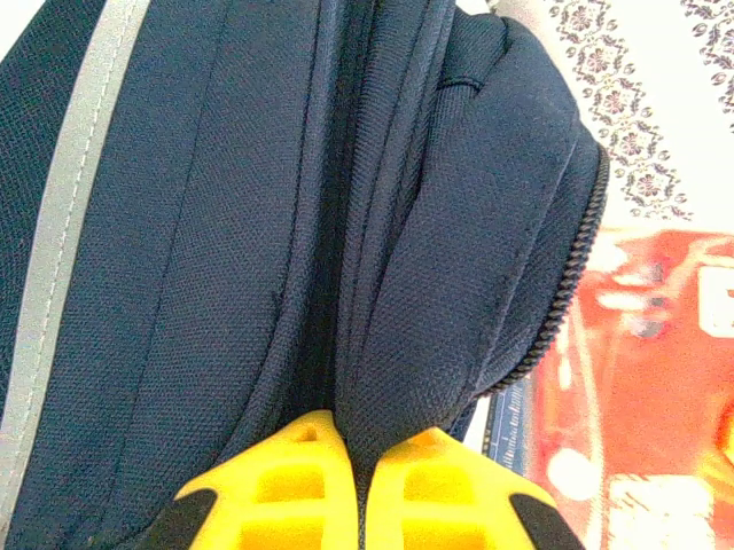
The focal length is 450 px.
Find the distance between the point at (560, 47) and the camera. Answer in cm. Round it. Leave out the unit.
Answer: 62
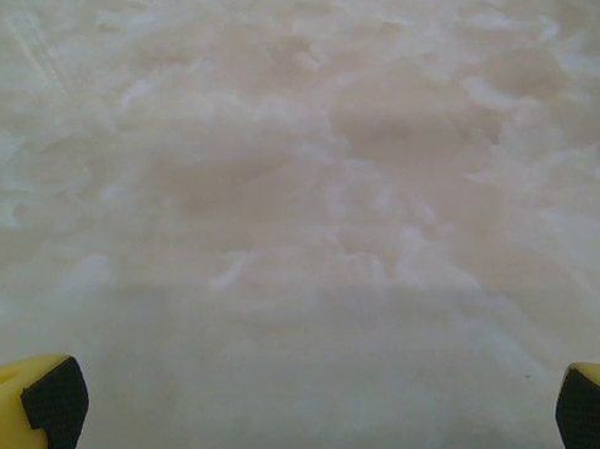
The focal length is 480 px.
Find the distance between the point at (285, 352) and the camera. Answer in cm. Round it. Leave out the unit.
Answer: 15
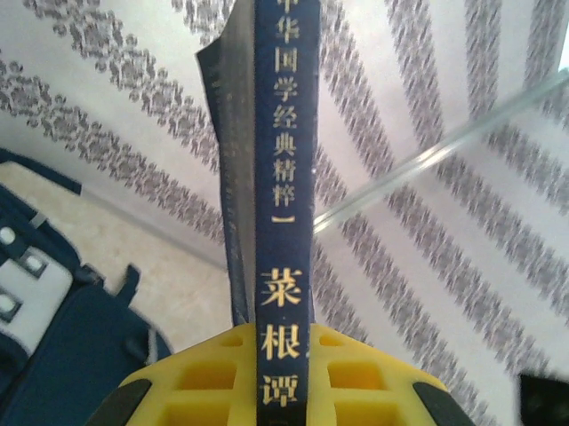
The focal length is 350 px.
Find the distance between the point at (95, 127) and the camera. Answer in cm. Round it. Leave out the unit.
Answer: 53
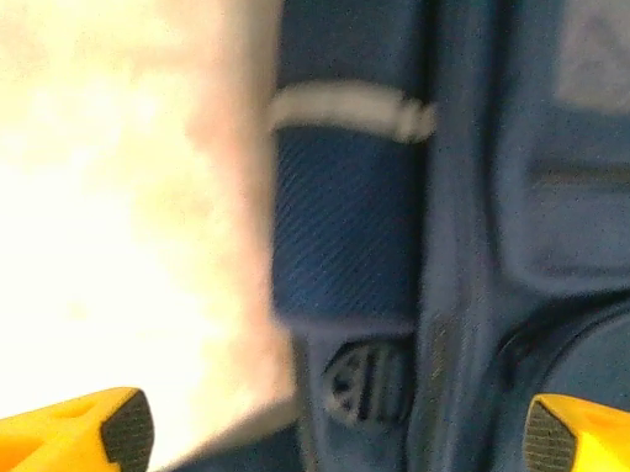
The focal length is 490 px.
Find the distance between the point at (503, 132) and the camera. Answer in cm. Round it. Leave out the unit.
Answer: 16
